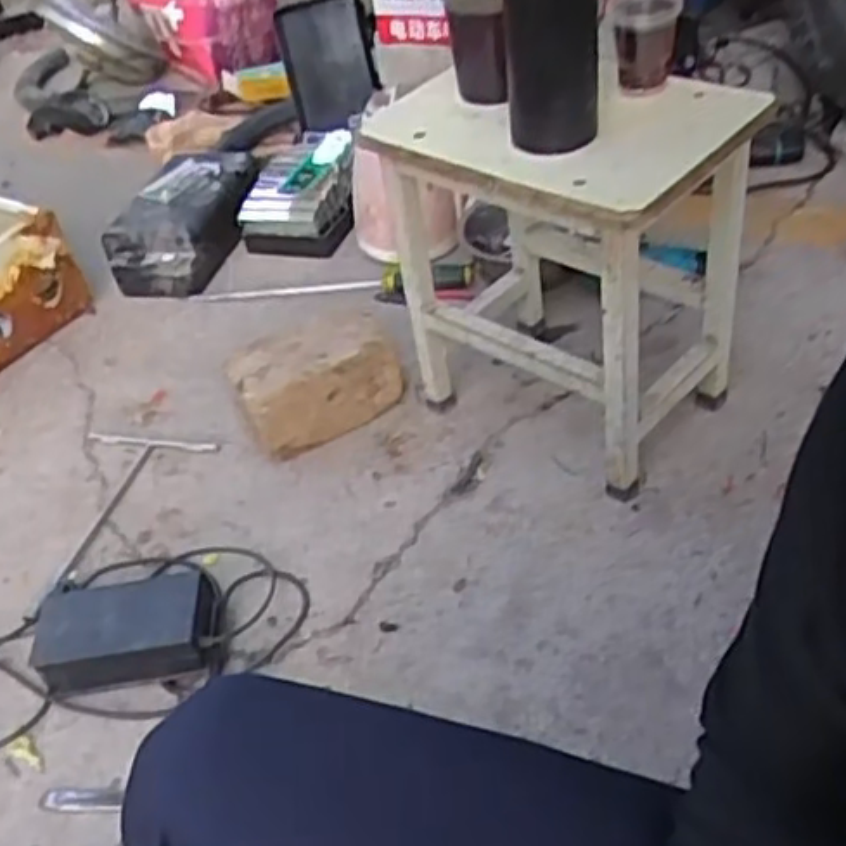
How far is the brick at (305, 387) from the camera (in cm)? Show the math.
Opposite edges: (241, 412), (397, 349)
Physical span: about 20.7 cm
Span in pixels = sqrt((397 - 241)^2 + (412 - 349)^2) = 168 px
Focal length: about 980 px
Distance = focal length * physical span / span in pixels = 980 * 20.7 / 168 = 120.8 cm
